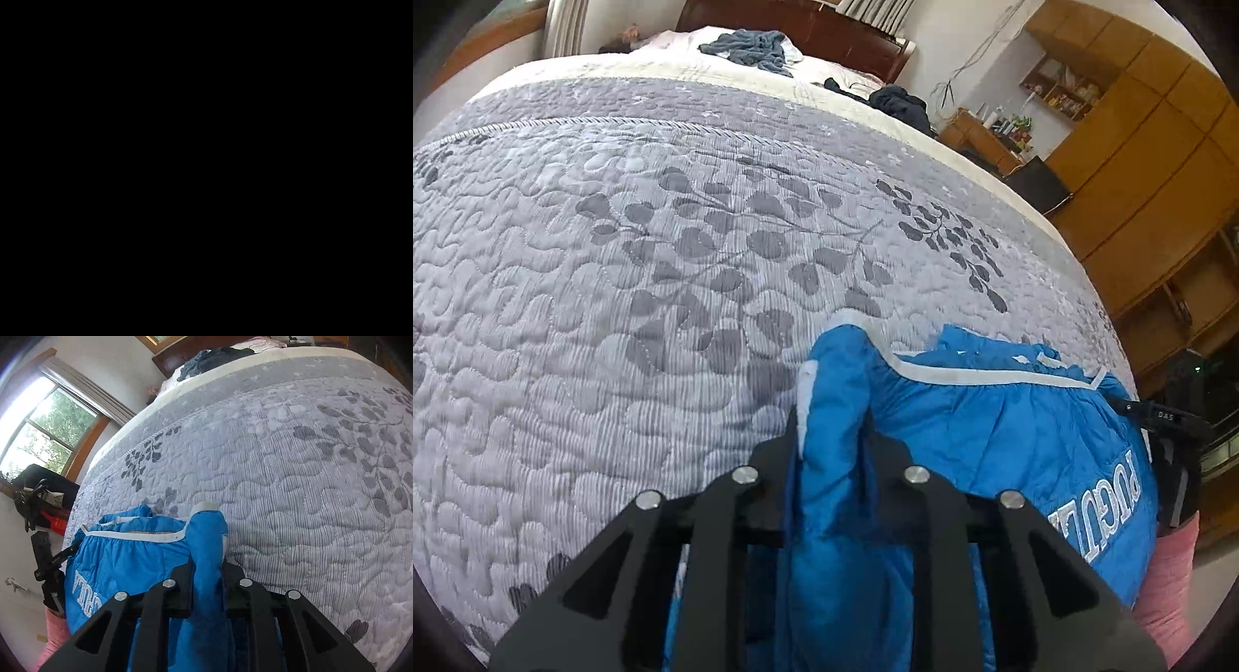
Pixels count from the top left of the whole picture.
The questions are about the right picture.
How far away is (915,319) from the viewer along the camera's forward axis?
0.706 ft

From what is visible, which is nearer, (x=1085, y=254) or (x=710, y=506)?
(x=710, y=506)

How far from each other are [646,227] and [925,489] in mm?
189

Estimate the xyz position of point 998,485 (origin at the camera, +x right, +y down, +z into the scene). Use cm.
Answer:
(9.4, 8.0, 14.6)

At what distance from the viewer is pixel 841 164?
286mm

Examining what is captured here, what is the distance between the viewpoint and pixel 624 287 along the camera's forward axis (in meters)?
0.14

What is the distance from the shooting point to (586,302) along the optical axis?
122 mm

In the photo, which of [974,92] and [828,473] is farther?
[974,92]

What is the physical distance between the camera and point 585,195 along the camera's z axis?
0.15m

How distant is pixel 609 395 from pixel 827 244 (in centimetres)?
16.5

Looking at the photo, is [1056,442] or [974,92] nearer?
[1056,442]

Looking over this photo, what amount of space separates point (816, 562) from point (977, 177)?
690mm

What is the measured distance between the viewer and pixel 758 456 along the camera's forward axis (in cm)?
8.8

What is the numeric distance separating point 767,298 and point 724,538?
13.2cm

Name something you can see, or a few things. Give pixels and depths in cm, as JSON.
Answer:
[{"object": "grey quilted bedspread", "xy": [619, 257], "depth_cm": 14.1}, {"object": "blue padded jacket", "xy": [1006, 423], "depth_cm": 16.4}]

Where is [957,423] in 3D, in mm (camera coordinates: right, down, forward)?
(67, 41, 152)

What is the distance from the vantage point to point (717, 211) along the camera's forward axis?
18.6 centimetres

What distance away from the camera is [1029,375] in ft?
0.63
